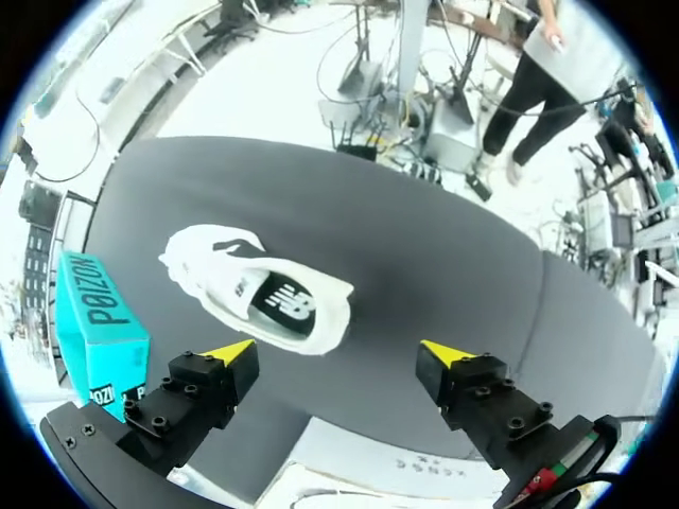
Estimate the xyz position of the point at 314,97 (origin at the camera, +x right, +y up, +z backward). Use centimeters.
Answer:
(-18.1, 113.8, -124.3)

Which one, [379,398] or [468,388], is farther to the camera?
[379,398]

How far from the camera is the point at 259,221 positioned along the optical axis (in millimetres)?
305

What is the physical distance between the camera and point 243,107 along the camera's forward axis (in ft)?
4.371

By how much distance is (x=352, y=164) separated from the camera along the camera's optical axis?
0.303 metres

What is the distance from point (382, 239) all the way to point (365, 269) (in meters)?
0.045

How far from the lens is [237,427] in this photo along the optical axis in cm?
25.8

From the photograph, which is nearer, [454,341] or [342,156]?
[454,341]

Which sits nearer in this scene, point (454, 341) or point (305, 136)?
point (454, 341)

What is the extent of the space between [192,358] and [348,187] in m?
0.278

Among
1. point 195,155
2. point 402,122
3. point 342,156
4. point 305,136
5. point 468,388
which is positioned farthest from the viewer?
point 305,136

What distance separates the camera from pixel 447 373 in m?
0.076

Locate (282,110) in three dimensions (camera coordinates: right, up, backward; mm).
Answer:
(-400, 1038, -1259)

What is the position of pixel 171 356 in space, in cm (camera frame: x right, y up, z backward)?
(-30.5, -17.3, -29.0)

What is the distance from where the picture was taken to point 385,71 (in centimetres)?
83.9

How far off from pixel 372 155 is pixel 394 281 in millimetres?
895

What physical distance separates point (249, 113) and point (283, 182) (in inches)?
59.65

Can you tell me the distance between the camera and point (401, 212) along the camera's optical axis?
0.933 feet

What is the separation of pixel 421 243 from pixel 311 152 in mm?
212

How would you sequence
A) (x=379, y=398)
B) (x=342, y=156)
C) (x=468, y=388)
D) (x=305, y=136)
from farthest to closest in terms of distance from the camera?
1. (x=305, y=136)
2. (x=342, y=156)
3. (x=379, y=398)
4. (x=468, y=388)

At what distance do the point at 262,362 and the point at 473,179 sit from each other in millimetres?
1246

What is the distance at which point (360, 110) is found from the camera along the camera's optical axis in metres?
0.864

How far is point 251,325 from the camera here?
202 millimetres
